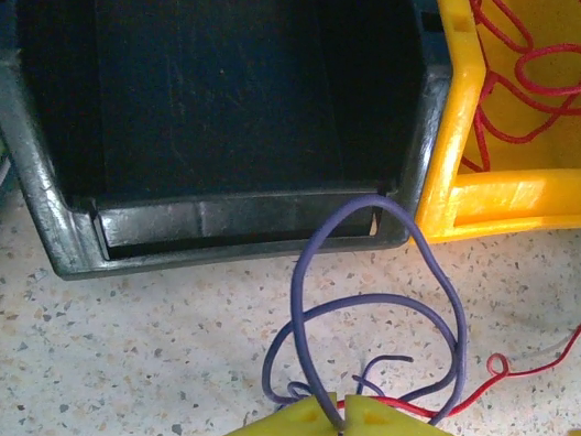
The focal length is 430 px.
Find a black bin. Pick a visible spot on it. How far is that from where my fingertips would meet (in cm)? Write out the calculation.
Where the fingertips would meet: pixel (340, 420), depth ≈ 9.3 cm
Black bin: pixel (178, 131), depth ≈ 17.6 cm
Forward = object depth - fingertip depth = 17.6 - 9.3 = 8.3 cm
Right of the fingertips ≈ -6.6 cm
Down from the fingertips ≈ -8.8 cm
Total distance = sqrt(forward^2 + right^2 + down^2) = sqrt(8.3^2 + (-6.6)^2 + (-8.8)^2) = 13.8 cm
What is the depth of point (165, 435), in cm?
15.4
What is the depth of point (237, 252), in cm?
14.4
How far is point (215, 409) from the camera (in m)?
0.161
